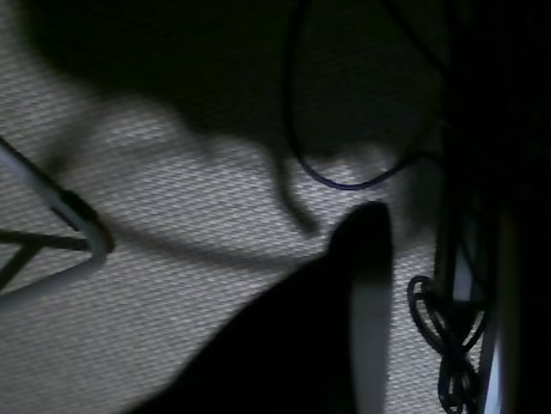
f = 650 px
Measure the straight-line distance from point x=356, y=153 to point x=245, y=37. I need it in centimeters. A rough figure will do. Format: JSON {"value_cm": 14}
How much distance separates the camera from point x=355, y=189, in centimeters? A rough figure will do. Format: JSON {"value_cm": 66}
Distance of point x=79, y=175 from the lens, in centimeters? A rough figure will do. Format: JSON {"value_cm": 72}
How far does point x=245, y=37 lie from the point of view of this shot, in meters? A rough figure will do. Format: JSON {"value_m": 0.65}
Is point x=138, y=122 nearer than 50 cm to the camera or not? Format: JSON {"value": false}
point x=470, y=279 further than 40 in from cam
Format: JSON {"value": false}
